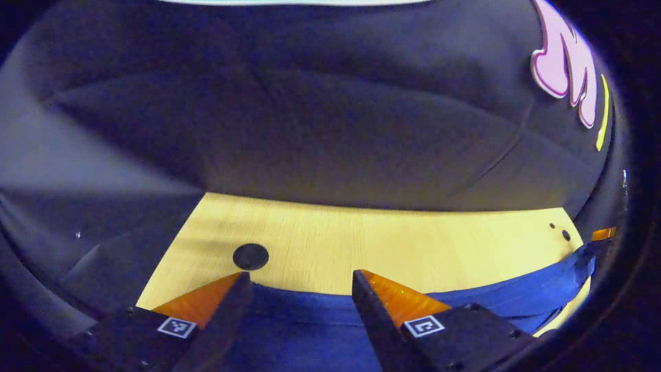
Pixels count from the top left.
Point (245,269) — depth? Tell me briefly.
29.2 centimeters.
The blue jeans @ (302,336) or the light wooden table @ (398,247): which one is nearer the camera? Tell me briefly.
The blue jeans is closest.
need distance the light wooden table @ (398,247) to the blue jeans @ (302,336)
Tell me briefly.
Close to 22.4 centimeters.
